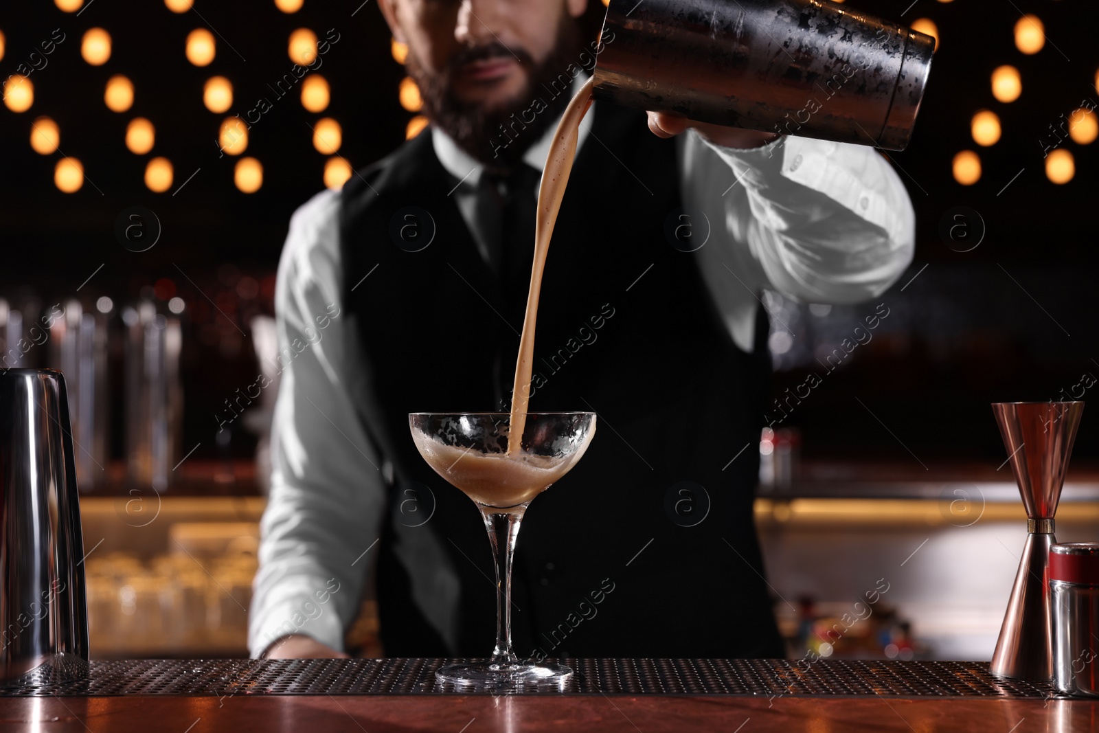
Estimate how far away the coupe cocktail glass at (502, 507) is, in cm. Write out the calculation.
Edge pixels: (502, 413), (502, 685)
Actual span ≈ 26.4 cm
Apparent span = 685 − 413 = 272 px
Focal length ≈ 1020 px
Depth = focal length × actual span / apparent span = 1020 × 26.4 / 272 = 99.0 cm
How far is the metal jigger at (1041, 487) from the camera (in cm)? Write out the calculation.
Edge pixels: (1039, 403), (1037, 681)
Actual span ≈ 25.5 cm
Apparent span = √((1039 − 1037)² + (681 − 403)²) = 278 px
Depth = focal length × actual span / apparent span = 1020 × 25.5 / 278 = 93.6 cm
